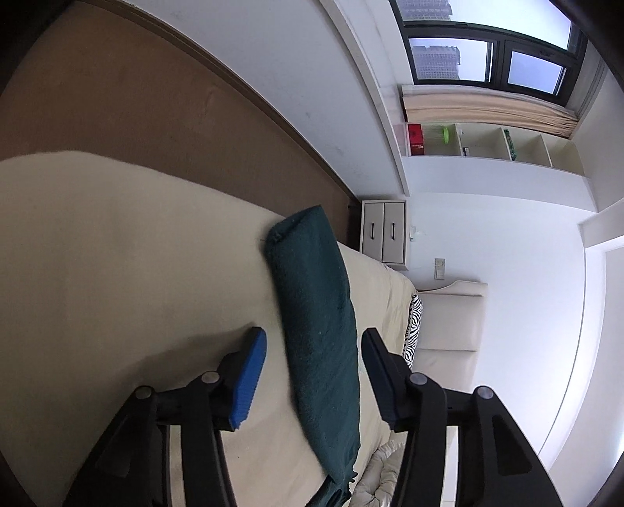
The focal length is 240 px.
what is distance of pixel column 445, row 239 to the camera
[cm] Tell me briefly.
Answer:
In this image, the depth of pixel column 445, row 239 is roughly 174.6 cm.
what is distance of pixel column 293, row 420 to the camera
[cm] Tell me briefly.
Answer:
In this image, the depth of pixel column 293, row 420 is roughly 16.5 cm.
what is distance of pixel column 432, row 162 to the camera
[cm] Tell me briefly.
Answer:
In this image, the depth of pixel column 432, row 162 is roughly 152.9 cm.
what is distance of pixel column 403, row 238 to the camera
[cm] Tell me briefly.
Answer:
In this image, the depth of pixel column 403, row 238 is roughly 160.6 cm.
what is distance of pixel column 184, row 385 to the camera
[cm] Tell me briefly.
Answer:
In this image, the depth of pixel column 184, row 385 is roughly 8.3 cm.
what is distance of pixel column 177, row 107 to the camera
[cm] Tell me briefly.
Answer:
In this image, the depth of pixel column 177, row 107 is roughly 50.2 cm.
